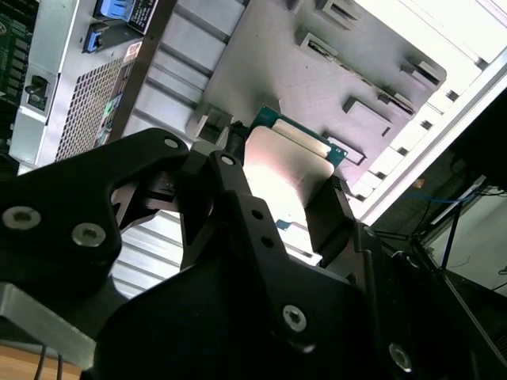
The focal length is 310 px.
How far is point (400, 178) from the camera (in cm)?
40.4
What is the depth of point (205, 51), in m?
0.323
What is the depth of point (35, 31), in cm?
16.2
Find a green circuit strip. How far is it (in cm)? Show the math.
Location: (14, 35)
Edges: (15, 20), (15, 105)
Size in the image = 105 - 20 = 85 px
Actual size ≈ 8.5 cm
Depth = focal length * actual size / size in the image = 310 * 8.5 / 85 = 31.0 cm
